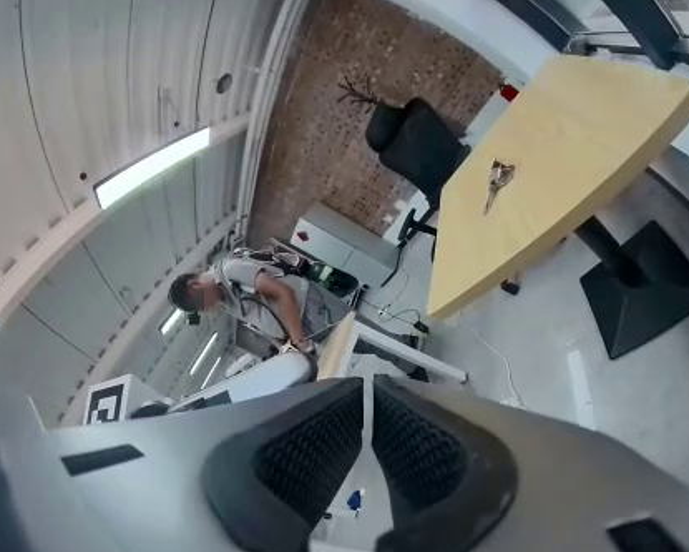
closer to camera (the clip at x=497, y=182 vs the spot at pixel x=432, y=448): spot at pixel x=432, y=448
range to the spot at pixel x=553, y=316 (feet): 2.9
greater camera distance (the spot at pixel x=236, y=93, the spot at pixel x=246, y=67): spot at pixel x=236, y=93
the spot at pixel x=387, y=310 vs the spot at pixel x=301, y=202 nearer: spot at pixel x=387, y=310
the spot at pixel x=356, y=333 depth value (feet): 3.9
